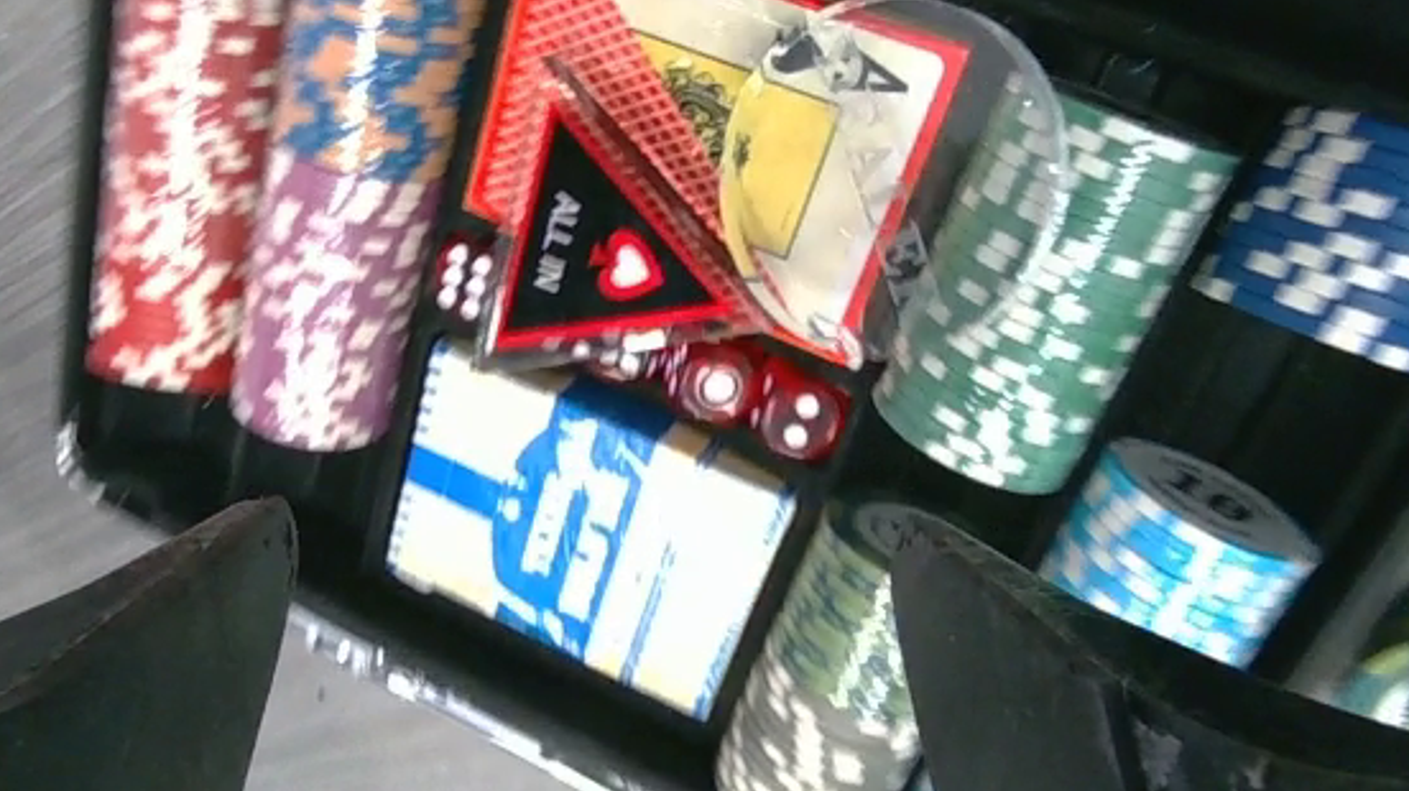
(1) What width must the gripper clear to close on the red die located at (800, 414)?
Solution: 19 millimeters.
